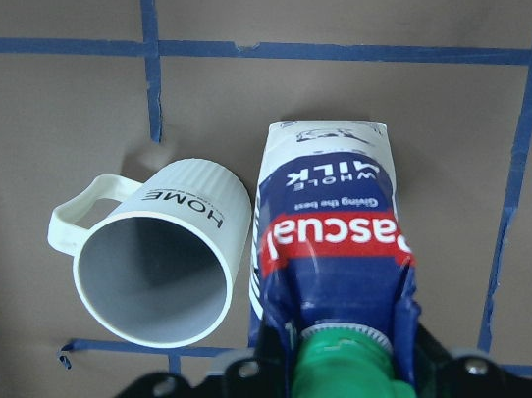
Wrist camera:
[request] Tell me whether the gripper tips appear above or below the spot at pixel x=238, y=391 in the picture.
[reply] Above
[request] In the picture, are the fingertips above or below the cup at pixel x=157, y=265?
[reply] Below
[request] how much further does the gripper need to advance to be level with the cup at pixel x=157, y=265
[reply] ~0.141 metres
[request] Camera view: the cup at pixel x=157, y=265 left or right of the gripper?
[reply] Left
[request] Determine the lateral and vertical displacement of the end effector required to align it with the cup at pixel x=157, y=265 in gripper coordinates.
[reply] Left 0.109 metres, then down 0.023 metres
